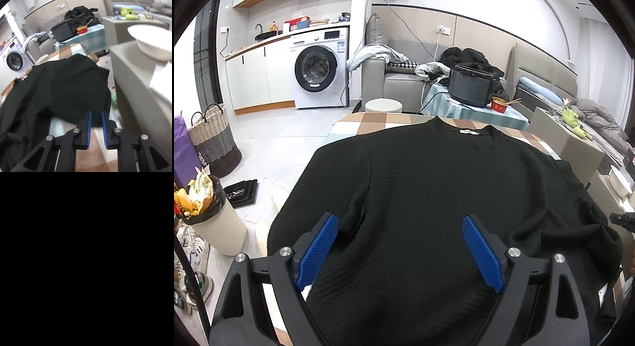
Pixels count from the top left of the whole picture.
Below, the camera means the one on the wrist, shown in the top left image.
the grey cabinet near <142, 93> distance from lens (mm) = 135
the surface at <114, 68> farther than the surface at <86, 125> by (mm) = 146
camera range to the sweater near <63, 86> (mm) = 239
z offset the surface at <71, 73> from the surface at <86, 130> (mm) = 182
the grey cabinet near <142, 93> to the sweater near <63, 86> straight line (mm) = 194
direct distance the surface at <102, 153>–the surface at <86, 125> (mm) = 89
